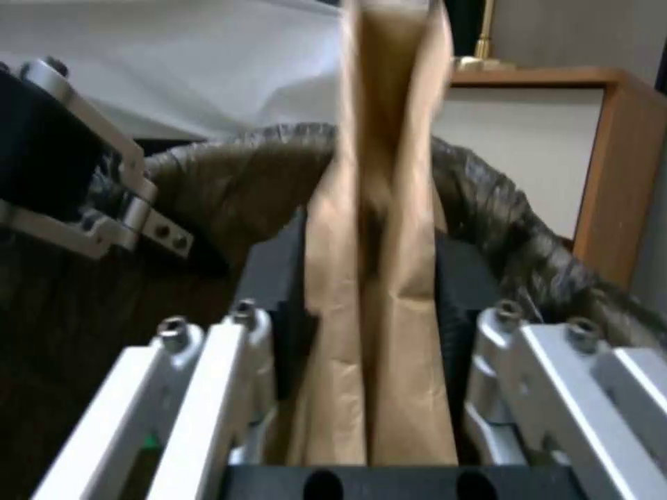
The point at (478, 79) lies at roughly 50.2 cm from the camera.
The point at (626, 57) is at a depth of 61.5 cm.
The depth of the point at (590, 253) is 44.6 cm.
Looking through the camera, the point at (492, 107) is about 49.6 cm away.
The Euclidean distance from the point at (626, 57) to the point at (581, 39) measures 8.2 cm.
The range from the camera to the point at (581, 39) is 66.5 cm.
Seen from the camera, the point at (25, 28) lies at a depth of 37.9 cm.
